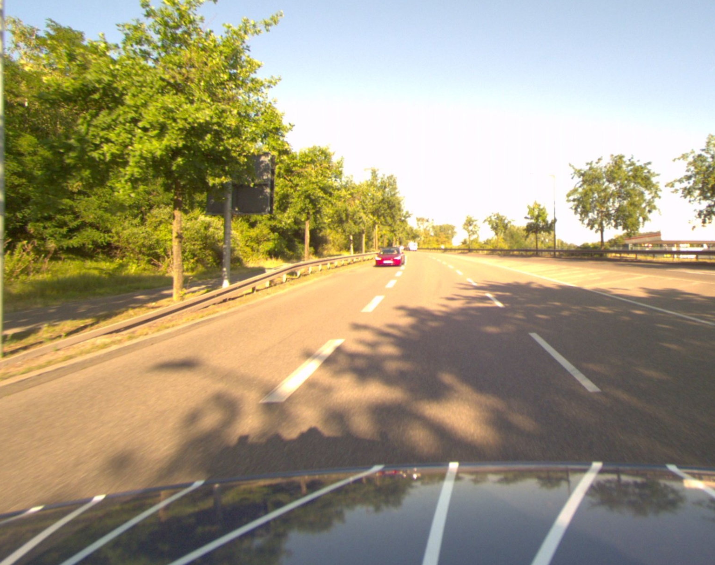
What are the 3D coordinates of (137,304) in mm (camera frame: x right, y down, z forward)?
(-5776, 521, 13516)

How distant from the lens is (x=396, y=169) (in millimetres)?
37882

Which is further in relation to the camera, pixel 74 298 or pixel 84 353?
pixel 74 298

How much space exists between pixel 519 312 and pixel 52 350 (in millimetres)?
8502

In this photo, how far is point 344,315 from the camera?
11.0 m

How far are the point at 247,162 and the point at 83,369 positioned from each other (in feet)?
24.2

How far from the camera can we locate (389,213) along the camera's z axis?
158 ft

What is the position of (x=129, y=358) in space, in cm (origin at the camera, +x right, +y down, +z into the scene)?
(-340, 114, 779)

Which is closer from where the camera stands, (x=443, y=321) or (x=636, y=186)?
(x=443, y=321)

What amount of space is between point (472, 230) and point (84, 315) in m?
65.3

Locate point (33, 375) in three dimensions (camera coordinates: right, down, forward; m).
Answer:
(-4.04, 1.16, 6.77)

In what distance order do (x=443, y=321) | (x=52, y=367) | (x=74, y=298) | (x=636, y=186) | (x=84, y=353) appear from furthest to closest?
(x=636, y=186)
(x=74, y=298)
(x=443, y=321)
(x=84, y=353)
(x=52, y=367)

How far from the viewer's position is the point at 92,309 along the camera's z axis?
500 inches

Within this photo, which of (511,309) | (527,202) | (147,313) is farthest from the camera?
(527,202)

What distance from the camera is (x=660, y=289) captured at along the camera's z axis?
38.7 ft

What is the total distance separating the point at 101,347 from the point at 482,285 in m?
12.1

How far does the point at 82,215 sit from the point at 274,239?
1653 cm

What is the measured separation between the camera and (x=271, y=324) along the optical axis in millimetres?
10426

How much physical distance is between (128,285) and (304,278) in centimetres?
662

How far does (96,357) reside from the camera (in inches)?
293

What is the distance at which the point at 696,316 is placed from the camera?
7538 mm

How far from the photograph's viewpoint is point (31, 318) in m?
11.5

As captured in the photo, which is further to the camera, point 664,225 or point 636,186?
point 664,225
